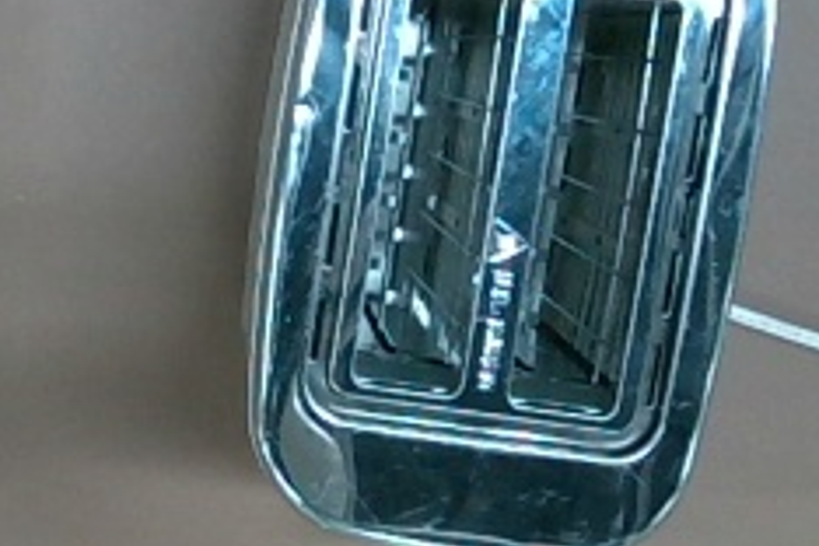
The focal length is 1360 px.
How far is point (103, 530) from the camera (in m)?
0.635
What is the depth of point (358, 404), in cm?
44.7
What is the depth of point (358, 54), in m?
0.433
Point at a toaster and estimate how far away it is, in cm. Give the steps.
Position in the image: (512, 222)
Endpoints: (262, 145), (743, 221)
Apparent span = sqrt((743 - 262)^2 + (221 - 145)^2) = 487 px
Actual span: about 15.8 cm
Depth = focal length * actual span / apparent span = 1360 * 15.8 / 487 = 44.1 cm
